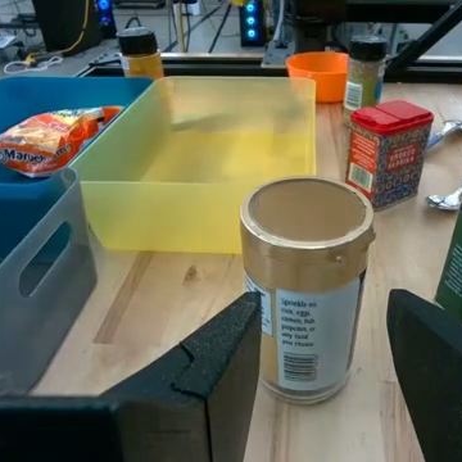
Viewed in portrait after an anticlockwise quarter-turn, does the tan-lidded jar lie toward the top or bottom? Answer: top
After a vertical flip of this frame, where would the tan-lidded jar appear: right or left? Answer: right
